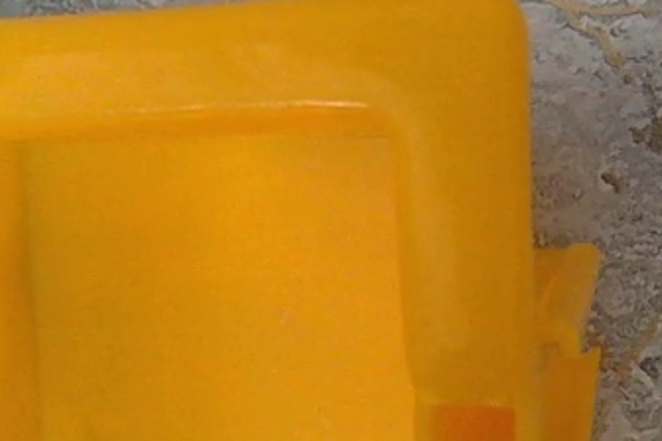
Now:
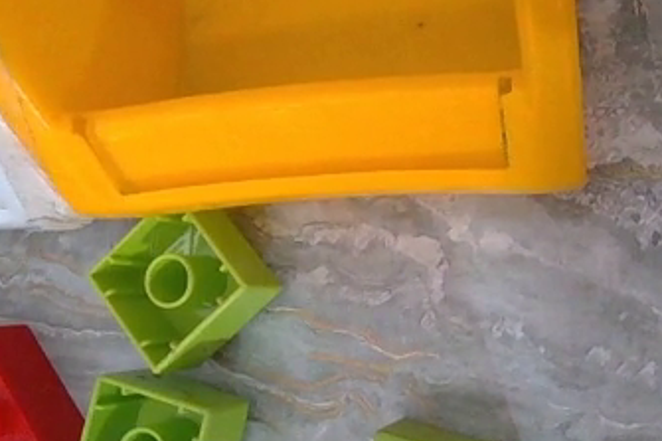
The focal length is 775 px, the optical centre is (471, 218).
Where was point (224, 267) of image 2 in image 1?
out of view
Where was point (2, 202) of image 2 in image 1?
out of view
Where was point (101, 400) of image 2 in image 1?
out of view
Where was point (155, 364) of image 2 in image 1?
out of view
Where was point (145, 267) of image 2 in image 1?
out of view
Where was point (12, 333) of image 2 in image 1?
out of view
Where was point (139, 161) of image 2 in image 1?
out of view
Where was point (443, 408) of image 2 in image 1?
out of view
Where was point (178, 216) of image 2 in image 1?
out of view
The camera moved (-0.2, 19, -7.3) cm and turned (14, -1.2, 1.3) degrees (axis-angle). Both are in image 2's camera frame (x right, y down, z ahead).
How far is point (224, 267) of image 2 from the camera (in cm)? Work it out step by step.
Same point in image 1: out of view, so can't triangulate
Estimated depth ≈ 18.1 cm
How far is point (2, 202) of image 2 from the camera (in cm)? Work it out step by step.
Same point in image 1: out of view, so can't triangulate
Estimated depth ≈ 18.4 cm
